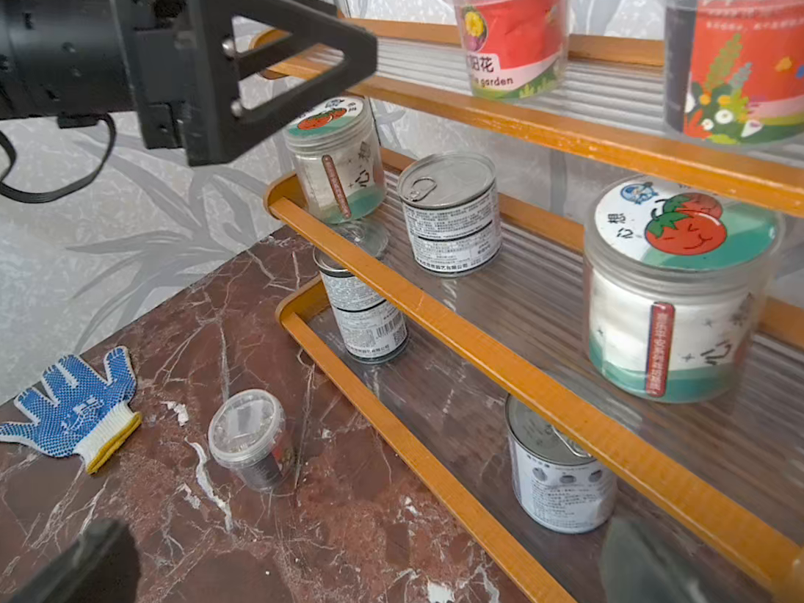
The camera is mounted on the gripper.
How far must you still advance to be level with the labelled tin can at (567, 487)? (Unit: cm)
16.8cm
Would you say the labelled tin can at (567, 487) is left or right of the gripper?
right
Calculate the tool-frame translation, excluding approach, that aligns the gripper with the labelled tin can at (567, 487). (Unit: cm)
13.0cm to the right and 18.6cm down
